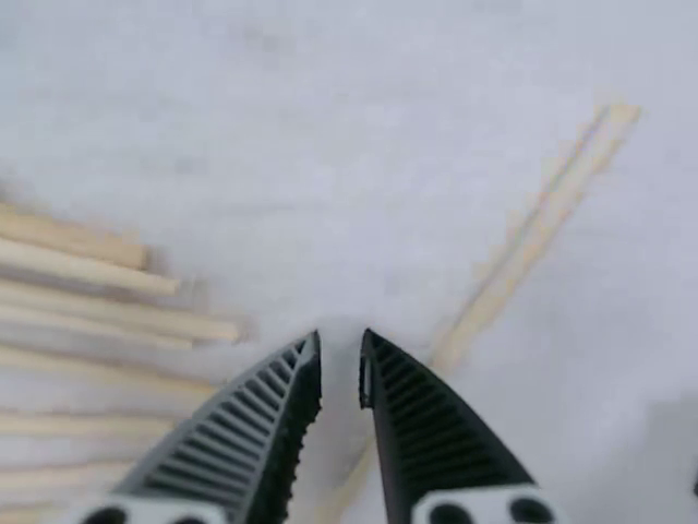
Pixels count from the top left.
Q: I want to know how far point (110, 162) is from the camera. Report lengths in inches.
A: 4.4 inches
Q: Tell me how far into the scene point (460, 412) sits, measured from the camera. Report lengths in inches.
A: 4.0 inches
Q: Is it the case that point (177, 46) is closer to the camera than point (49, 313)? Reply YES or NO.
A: YES
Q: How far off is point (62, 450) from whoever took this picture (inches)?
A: 5.7 inches
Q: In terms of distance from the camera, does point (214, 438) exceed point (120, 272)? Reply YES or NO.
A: NO
